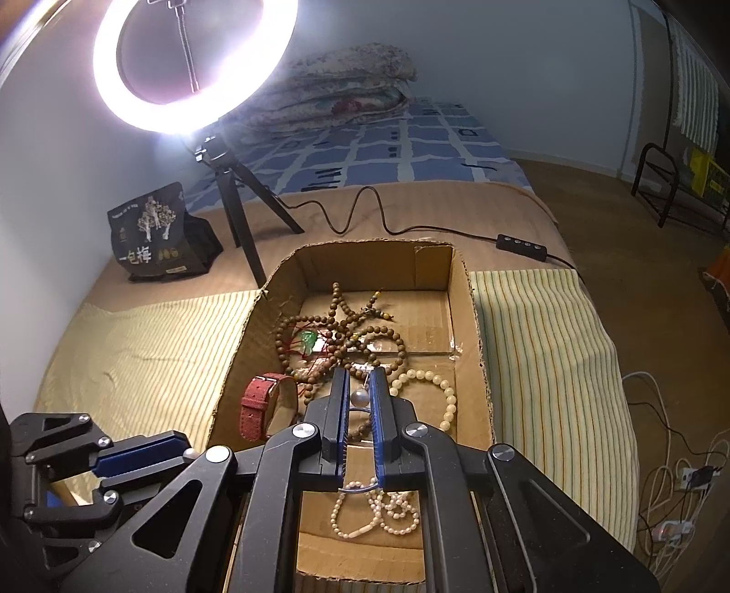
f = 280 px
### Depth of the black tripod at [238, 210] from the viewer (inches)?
Approx. 12.3 in

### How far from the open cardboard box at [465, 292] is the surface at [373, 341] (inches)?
Approx. 3.7 in

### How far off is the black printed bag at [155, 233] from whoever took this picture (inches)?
Approx. 14.1 in

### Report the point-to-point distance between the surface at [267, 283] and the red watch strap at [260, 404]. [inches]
Approx. 4.5 in

